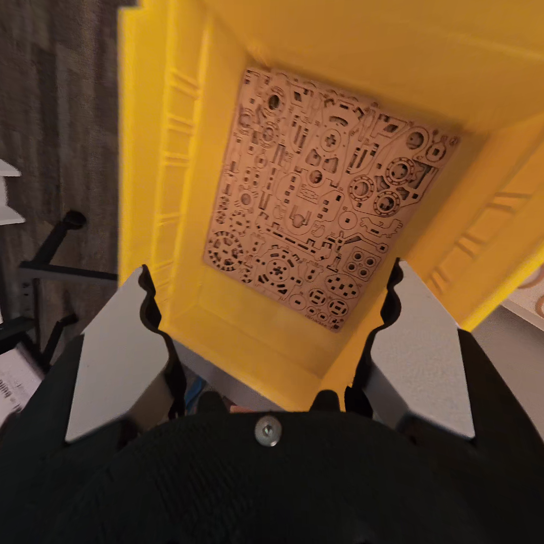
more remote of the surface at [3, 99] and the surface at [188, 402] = surface at [3, 99]
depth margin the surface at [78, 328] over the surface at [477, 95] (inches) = 67.5
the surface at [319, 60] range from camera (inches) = 5.7
